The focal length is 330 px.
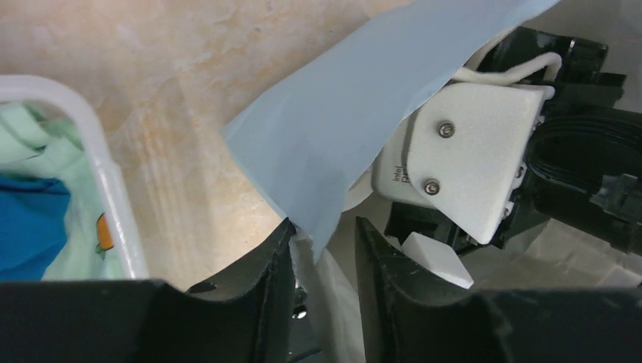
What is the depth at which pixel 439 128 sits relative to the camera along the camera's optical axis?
0.10 m

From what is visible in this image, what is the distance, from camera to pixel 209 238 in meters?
0.36

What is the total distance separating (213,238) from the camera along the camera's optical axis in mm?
359

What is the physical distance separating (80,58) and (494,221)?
0.35 metres

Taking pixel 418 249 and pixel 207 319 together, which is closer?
pixel 207 319

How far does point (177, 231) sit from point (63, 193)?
0.343ft

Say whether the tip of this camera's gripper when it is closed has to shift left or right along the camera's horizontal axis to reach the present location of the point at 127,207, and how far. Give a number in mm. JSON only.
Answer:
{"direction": "left", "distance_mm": 143}

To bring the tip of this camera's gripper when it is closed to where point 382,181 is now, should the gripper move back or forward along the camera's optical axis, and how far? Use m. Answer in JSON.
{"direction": "back", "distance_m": 0.033}

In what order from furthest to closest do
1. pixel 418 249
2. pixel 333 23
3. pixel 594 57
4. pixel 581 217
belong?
pixel 333 23 → pixel 594 57 → pixel 581 217 → pixel 418 249

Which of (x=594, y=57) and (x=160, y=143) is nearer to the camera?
(x=594, y=57)

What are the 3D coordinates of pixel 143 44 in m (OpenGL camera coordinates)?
(-0.171, 0.128, -0.304)

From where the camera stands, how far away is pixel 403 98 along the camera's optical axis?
10.8 cm

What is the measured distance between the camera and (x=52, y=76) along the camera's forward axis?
0.29 metres

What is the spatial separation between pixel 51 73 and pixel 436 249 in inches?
13.90

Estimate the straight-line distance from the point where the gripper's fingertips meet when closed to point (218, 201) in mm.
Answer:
234

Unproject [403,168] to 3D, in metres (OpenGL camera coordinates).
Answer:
(0.026, 0.005, -0.110)

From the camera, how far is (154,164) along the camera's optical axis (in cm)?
32.7

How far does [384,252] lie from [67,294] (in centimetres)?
7.9

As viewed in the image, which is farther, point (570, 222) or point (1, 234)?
point (1, 234)

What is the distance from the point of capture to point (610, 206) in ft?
0.42

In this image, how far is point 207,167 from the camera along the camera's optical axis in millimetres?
342

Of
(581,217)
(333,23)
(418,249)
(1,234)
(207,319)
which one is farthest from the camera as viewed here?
(333,23)

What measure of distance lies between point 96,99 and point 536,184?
0.35 metres

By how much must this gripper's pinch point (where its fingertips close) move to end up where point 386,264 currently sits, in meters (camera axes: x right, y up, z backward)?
(0.017, -0.004, 0.058)

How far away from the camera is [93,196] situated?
286 millimetres

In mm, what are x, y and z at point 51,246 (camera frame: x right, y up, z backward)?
(-229, -54, -269)

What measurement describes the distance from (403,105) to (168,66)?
0.940 ft
